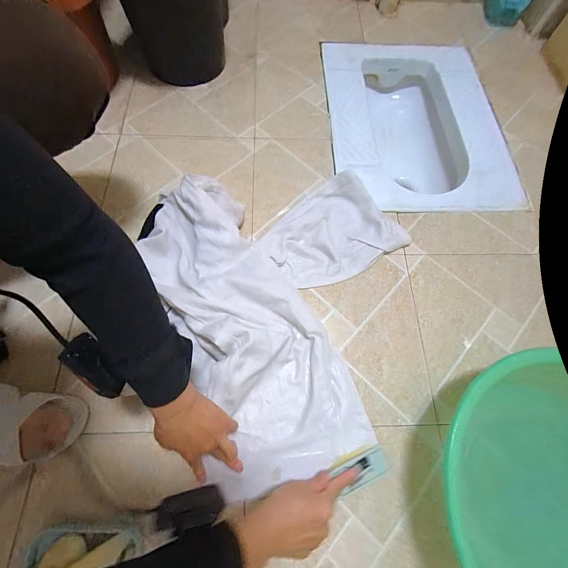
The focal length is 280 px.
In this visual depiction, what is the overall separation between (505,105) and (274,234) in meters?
0.701

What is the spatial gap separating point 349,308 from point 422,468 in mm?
262

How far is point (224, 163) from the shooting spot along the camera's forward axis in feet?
2.053

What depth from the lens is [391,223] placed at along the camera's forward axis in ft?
1.811

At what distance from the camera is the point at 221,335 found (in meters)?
0.412

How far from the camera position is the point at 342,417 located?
436mm

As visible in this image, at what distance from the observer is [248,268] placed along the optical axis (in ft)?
1.634

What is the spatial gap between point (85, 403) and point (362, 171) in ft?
2.133

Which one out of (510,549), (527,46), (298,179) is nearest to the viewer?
(510,549)

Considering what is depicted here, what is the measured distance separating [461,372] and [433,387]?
0.184 ft

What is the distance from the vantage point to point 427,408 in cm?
45.3

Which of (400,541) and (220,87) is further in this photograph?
(220,87)

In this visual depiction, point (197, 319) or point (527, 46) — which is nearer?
point (197, 319)

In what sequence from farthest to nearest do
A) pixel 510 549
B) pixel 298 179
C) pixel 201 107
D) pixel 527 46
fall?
pixel 527 46, pixel 201 107, pixel 298 179, pixel 510 549

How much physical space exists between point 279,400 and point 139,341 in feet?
0.795

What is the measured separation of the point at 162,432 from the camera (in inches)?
12.90

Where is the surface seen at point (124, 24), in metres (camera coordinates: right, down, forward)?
(-0.382, -0.620, 0.676)

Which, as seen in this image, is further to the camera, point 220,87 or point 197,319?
point 220,87

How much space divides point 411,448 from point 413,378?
10.4 cm

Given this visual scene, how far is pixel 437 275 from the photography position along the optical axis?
541 millimetres

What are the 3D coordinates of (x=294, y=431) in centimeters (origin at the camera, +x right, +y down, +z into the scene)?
(1.5, 22.3, 42.7)

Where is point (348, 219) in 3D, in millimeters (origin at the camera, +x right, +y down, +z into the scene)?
(129, -128, 564)

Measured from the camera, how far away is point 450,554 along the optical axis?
390 mm
